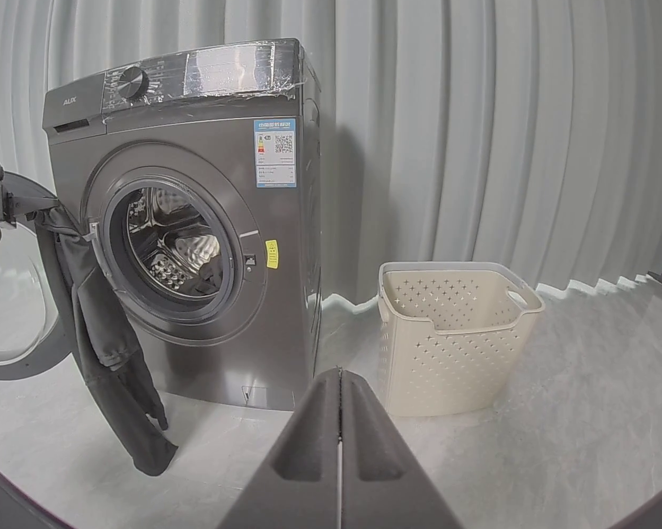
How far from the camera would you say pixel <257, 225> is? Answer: The distance from the camera to pixel <257, 225> is 0.475 m.
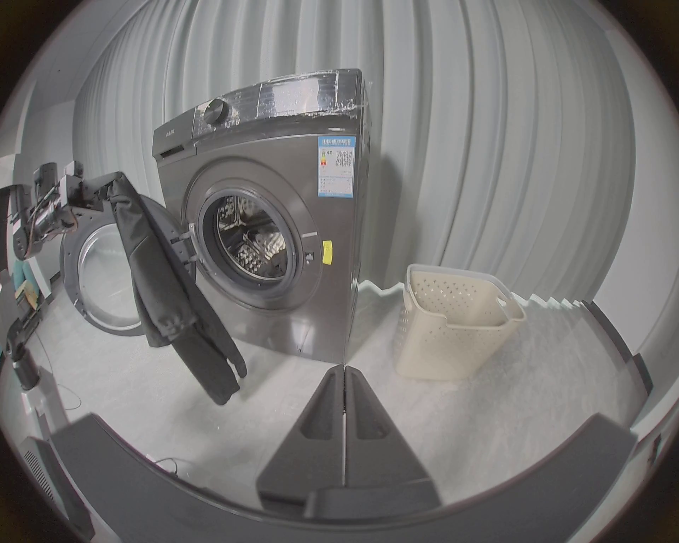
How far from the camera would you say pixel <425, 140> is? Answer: The distance from the camera to pixel <425, 140> is 0.690 m.
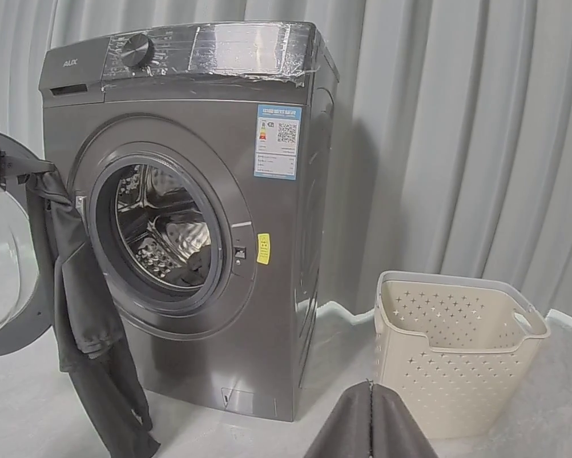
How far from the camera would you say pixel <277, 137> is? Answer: The distance from the camera to pixel <277, 137> is 0.450 m.
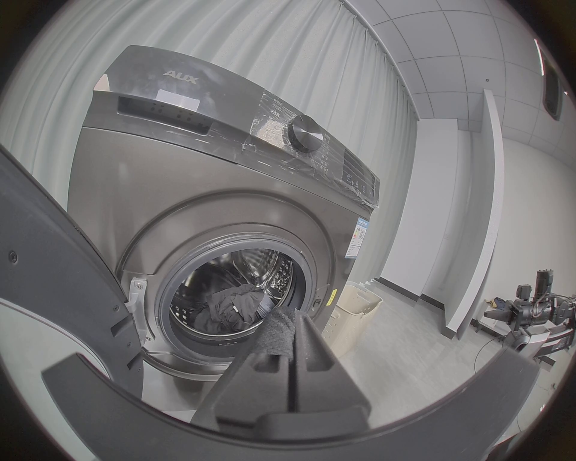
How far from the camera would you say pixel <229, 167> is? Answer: The distance from the camera to pixel <229, 167> is 0.184 m.
